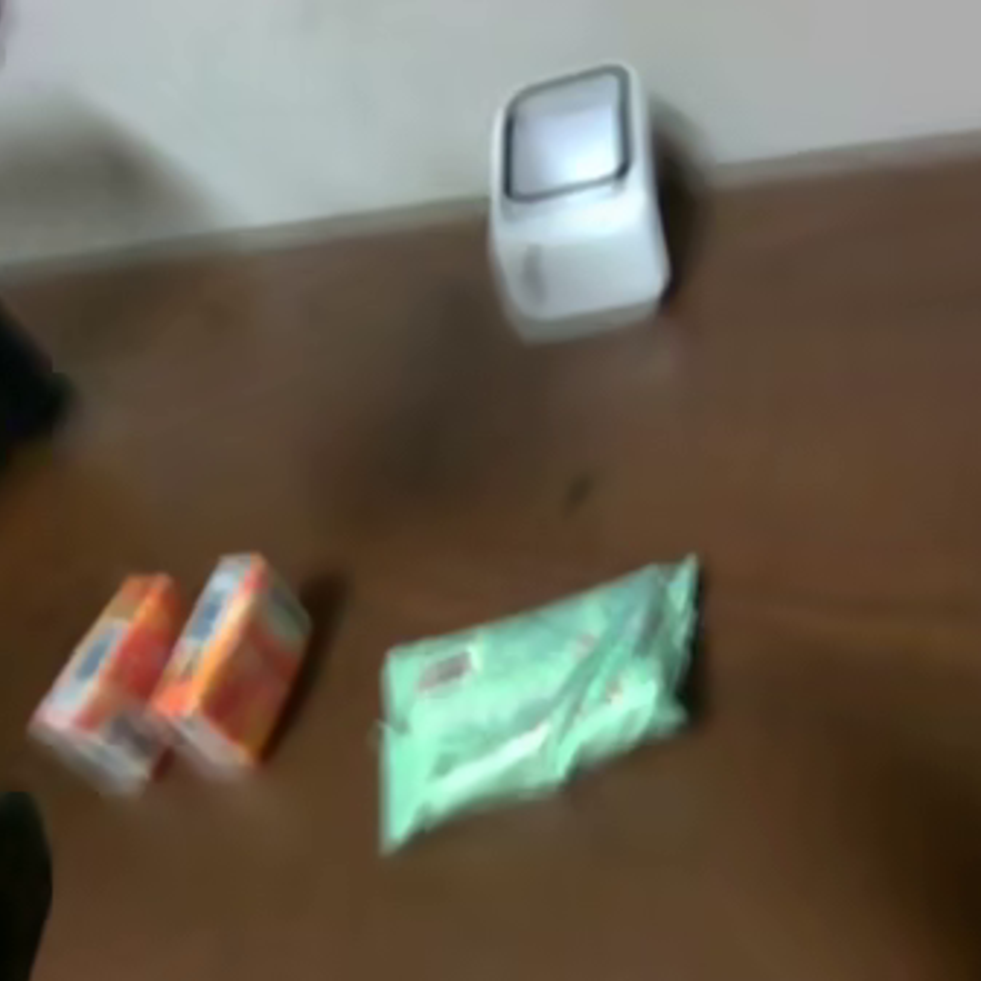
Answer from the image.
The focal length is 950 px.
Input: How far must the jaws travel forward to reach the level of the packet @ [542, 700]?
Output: 8.4 inches
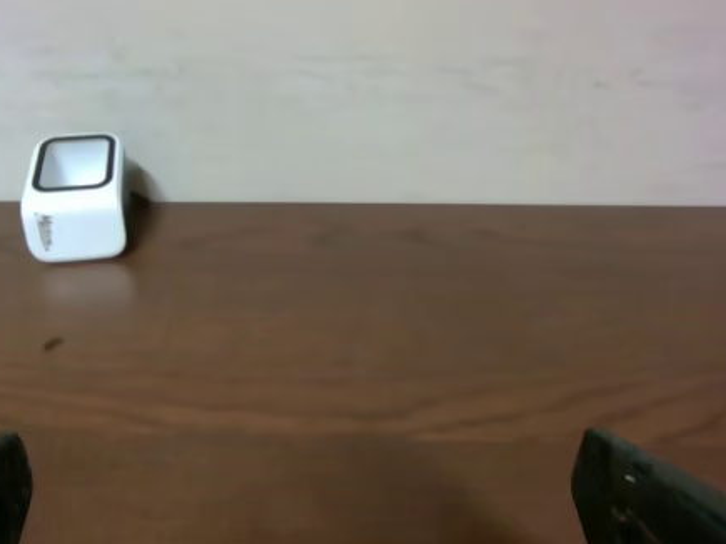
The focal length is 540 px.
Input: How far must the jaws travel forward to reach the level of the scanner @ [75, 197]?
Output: 15.5 inches
